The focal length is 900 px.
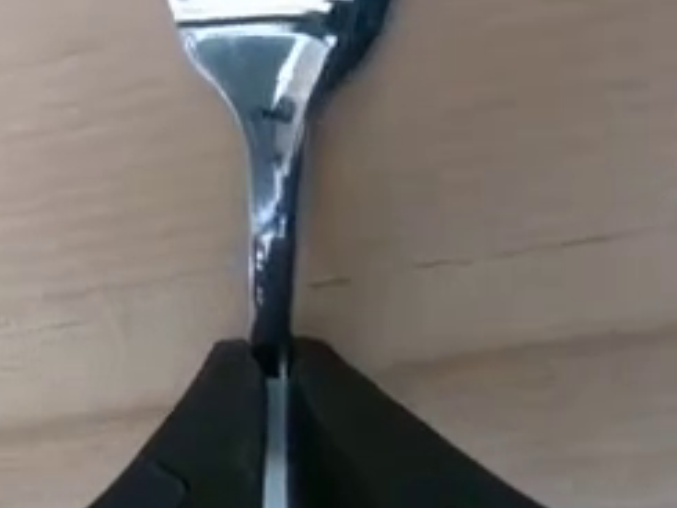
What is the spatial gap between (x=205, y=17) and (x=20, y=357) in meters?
0.049

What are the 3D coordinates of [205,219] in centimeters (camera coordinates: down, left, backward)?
(-0.4, 1.5, -10.0)

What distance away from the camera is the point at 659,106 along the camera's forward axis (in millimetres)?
92

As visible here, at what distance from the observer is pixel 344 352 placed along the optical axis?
0.345ft

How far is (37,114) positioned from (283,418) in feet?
0.143

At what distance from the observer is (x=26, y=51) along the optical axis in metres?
0.095

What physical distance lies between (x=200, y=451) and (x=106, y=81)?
4.4 centimetres

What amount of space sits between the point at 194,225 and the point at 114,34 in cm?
2.3

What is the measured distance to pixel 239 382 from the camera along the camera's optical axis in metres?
0.093

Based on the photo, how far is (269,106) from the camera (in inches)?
3.68

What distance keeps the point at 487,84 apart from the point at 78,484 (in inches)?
2.80

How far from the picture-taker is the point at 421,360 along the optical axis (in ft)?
0.342

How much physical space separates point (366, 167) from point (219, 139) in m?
0.016

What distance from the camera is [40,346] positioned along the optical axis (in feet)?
0.355

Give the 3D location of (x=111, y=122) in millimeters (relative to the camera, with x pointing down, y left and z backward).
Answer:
(-15, 25, -97)

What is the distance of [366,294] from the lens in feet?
0.336

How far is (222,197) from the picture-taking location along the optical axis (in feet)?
0.327

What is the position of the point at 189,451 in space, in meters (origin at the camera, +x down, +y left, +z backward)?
(0.017, 0.013, -0.075)
